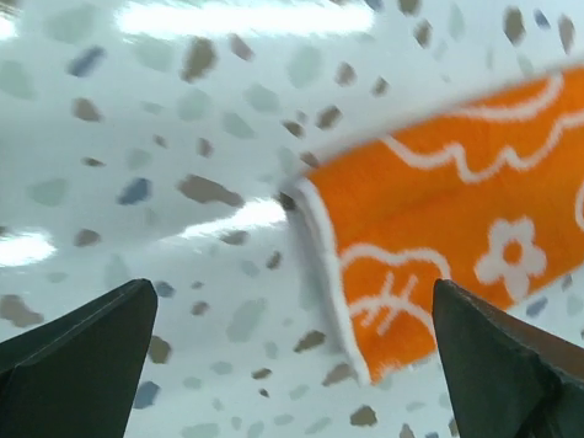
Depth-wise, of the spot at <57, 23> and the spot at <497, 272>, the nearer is the spot at <57, 23>.
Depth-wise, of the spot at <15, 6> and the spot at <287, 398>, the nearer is the spot at <15, 6>.
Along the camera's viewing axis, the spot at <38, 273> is 0.215 m out.
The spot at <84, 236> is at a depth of 0.217 m.
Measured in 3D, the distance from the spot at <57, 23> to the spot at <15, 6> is 0.015 m.
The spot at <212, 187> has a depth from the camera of 0.230 m.
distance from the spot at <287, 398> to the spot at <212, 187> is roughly 0.129 m
